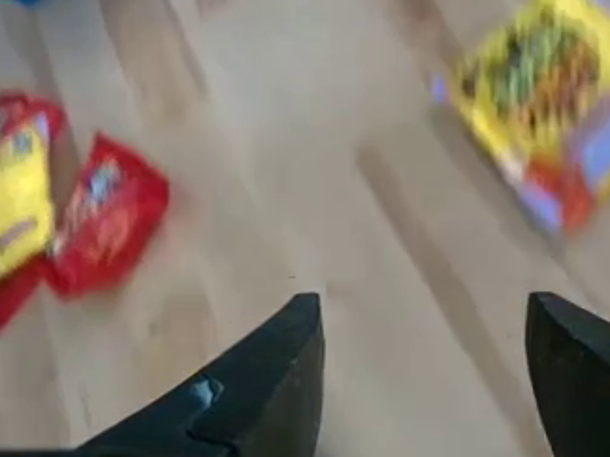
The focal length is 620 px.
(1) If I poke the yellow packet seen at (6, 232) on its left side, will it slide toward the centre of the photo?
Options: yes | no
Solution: yes
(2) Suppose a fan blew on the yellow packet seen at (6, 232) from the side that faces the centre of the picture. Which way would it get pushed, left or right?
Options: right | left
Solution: left
